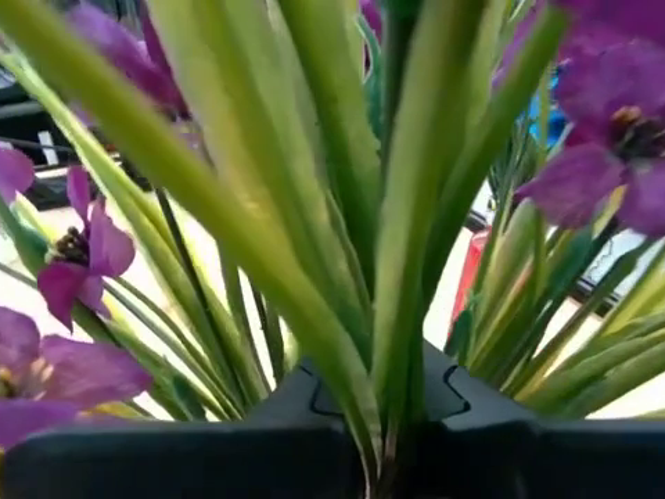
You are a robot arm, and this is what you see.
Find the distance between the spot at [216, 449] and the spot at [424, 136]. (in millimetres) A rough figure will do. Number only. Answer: 46
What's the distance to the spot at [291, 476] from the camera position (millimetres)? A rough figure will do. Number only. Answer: 35
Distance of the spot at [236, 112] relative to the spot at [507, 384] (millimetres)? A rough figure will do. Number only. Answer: 109
